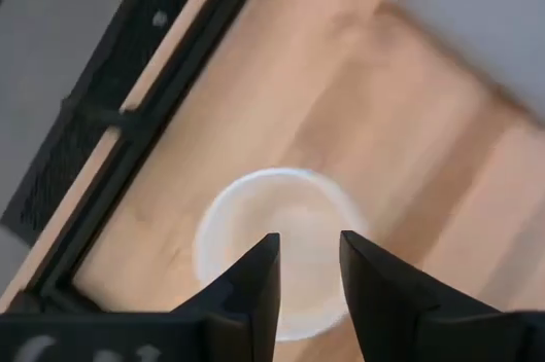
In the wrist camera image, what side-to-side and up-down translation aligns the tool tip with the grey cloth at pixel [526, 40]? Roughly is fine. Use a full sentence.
The planar move that aligns the end effector with the grey cloth at pixel [526, 40] is 165 millimetres right and 74 millimetres up.
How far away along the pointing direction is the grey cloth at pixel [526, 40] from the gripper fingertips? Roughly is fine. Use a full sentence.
Counting only the direction the gripper points, the grey cloth at pixel [526, 40] is ahead of the jaw tips by 158 millimetres.
